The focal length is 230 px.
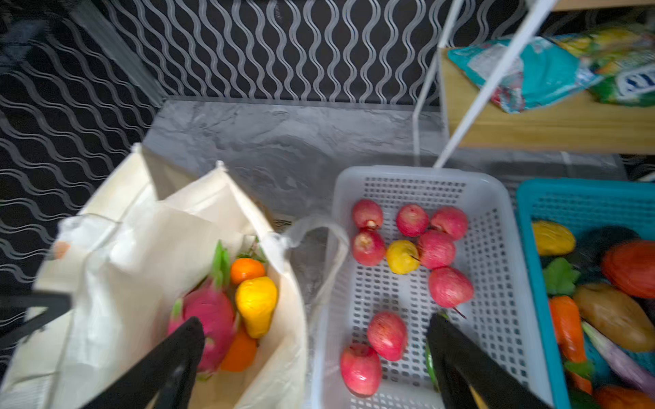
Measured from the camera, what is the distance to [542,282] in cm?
29.3

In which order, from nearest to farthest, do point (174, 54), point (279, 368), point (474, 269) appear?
point (279, 368)
point (474, 269)
point (174, 54)

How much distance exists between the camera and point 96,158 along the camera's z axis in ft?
2.001

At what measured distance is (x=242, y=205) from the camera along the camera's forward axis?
8.94 inches

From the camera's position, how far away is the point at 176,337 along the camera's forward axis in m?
0.079

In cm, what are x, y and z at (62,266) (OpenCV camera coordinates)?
(-25.3, 6.3, 22.8)

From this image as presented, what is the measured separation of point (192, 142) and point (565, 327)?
825 millimetres

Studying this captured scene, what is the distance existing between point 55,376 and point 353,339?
354mm

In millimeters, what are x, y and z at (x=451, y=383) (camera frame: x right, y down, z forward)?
(49, 63, 82)

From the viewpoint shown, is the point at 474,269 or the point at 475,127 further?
the point at 474,269

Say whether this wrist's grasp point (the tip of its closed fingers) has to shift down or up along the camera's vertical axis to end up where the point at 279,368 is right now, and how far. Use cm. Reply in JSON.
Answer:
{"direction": "down", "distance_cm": 10.4}

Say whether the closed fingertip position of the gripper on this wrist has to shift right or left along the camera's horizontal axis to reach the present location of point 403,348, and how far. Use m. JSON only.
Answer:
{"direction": "right", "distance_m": 0.127}

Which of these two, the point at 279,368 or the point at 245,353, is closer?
the point at 279,368

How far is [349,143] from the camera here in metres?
0.556

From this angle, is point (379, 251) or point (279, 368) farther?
point (379, 251)

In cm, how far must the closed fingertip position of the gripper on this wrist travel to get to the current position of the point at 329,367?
27.4

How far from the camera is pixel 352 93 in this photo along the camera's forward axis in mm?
614

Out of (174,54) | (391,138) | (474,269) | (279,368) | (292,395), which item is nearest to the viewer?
(292,395)

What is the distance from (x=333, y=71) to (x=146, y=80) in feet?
1.914

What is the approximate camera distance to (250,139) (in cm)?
60.5

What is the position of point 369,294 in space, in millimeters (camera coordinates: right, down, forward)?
(95, 160, 407)

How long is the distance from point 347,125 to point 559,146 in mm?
384

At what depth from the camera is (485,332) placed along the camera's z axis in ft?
1.094

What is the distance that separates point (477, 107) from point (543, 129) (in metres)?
0.139

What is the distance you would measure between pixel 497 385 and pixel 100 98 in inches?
34.72

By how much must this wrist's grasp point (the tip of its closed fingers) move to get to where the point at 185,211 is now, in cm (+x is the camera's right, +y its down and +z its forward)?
(-14.1, -3.7, 15.4)

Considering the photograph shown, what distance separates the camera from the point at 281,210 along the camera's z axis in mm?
506
